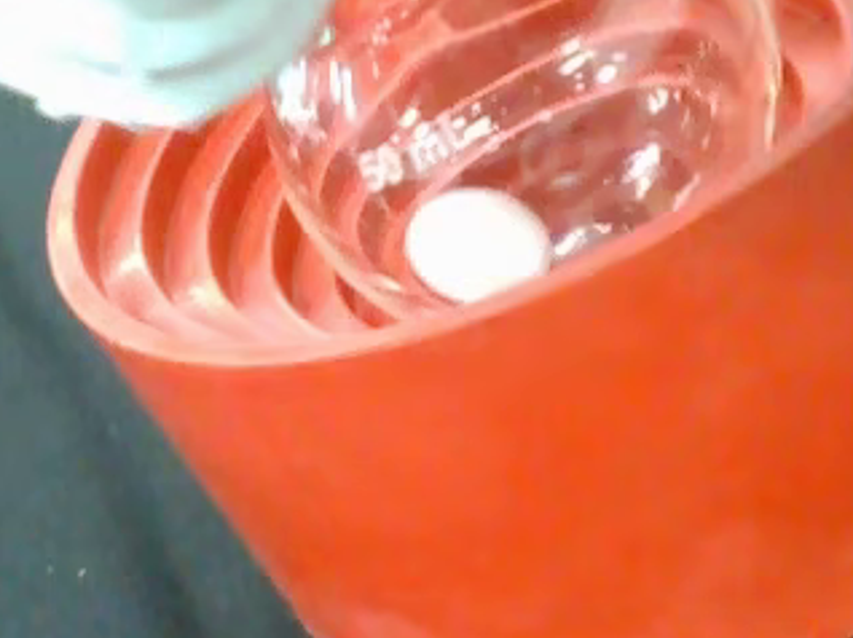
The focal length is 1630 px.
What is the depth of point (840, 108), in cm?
11.8
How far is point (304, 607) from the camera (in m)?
0.17
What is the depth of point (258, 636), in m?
0.18
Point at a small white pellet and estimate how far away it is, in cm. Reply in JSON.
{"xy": [478, 242], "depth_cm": 15.8}
